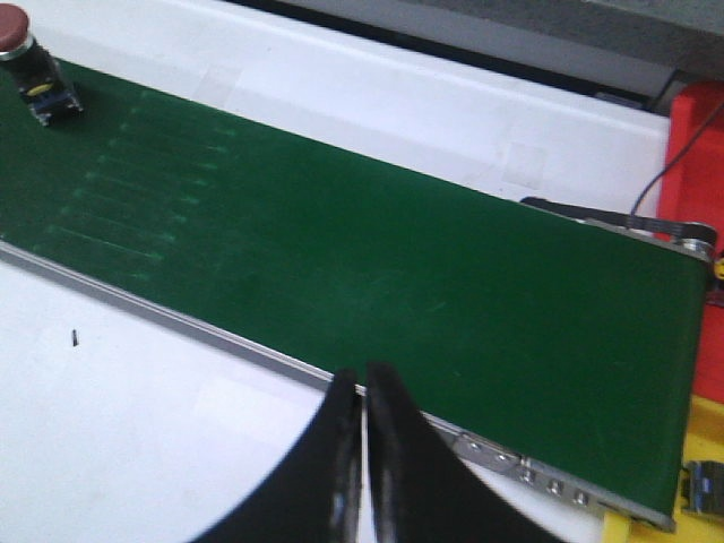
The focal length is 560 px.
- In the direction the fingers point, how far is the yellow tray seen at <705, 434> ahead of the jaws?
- 7.8 inches from the fingertips.
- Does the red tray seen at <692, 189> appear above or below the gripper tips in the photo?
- In the photo, the red tray seen at <692, 189> is above the gripper tips.
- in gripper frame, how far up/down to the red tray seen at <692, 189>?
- Move 1.2 inches down.
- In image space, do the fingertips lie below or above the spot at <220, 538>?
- The fingertips appear above the spot at <220, 538> in the image.
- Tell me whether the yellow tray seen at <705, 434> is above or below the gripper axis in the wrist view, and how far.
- Estimate: 6.3 inches down.
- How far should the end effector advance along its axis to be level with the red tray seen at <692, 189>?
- 13.0 inches ahead.
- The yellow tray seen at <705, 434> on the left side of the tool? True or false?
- false
